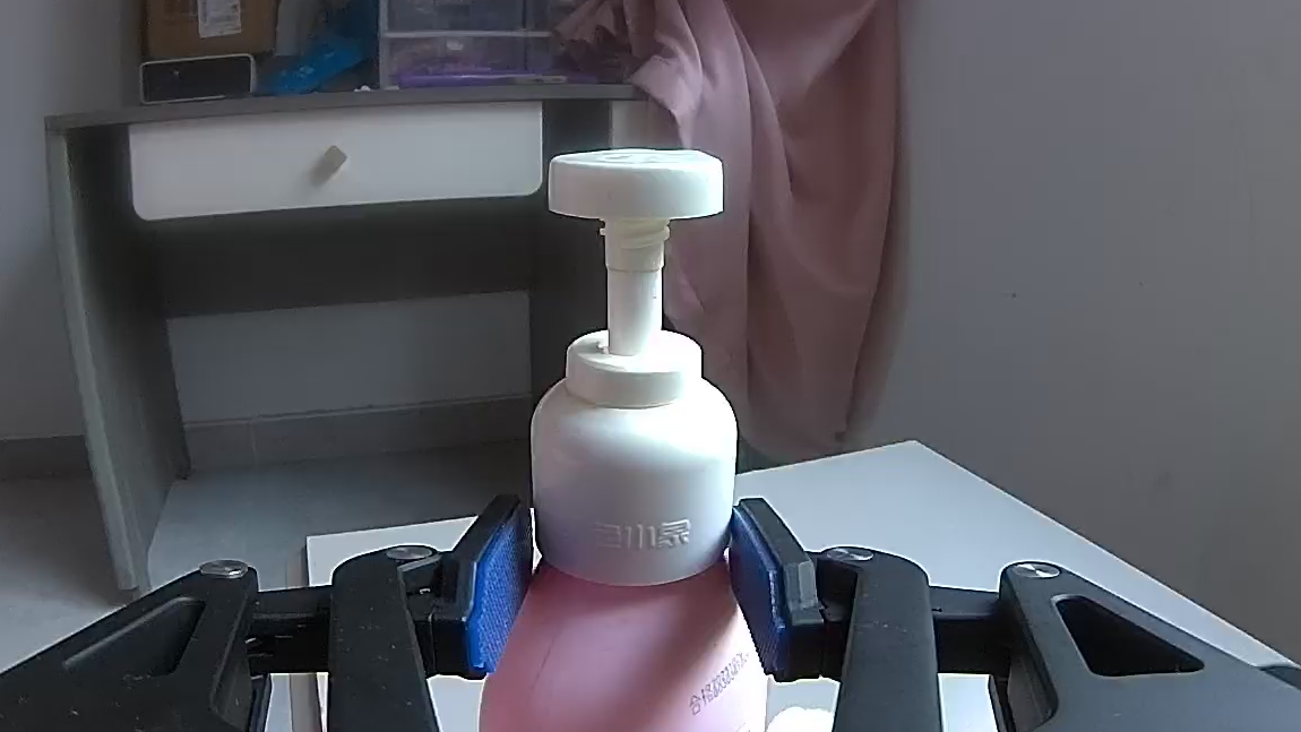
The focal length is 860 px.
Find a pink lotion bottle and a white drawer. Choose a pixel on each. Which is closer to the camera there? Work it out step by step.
Pink lotion bottle: at (628, 651), depth ≈ 12.6 cm
White drawer: at (414, 151), depth ≈ 120.8 cm
Compare the depths: 12.6 < 120.8
Answer: pink lotion bottle
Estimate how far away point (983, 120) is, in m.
1.147
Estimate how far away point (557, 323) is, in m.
1.761
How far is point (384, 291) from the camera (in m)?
1.880
